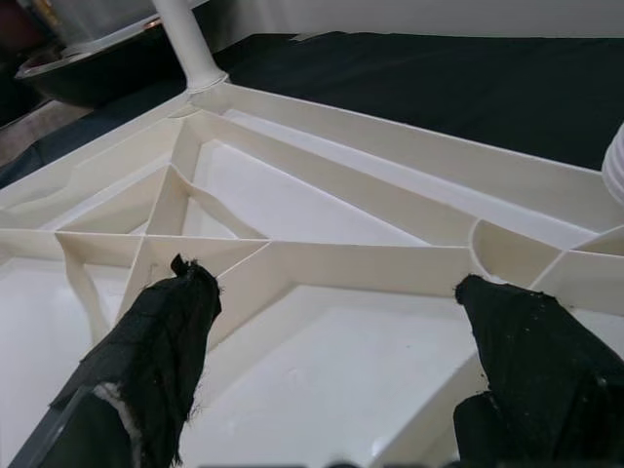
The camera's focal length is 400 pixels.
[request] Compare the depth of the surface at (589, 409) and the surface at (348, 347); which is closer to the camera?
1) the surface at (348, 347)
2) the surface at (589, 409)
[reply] 2) the surface at (589, 409)
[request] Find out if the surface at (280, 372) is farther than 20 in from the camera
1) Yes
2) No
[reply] 2) No
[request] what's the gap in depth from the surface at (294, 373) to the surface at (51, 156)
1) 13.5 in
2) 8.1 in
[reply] 1) 13.5 in
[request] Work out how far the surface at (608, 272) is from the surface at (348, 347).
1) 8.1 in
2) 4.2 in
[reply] 2) 4.2 in
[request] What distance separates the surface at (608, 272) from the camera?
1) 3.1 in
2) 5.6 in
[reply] 2) 5.6 in
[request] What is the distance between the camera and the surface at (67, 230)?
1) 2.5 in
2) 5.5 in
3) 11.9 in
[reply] 3) 11.9 in
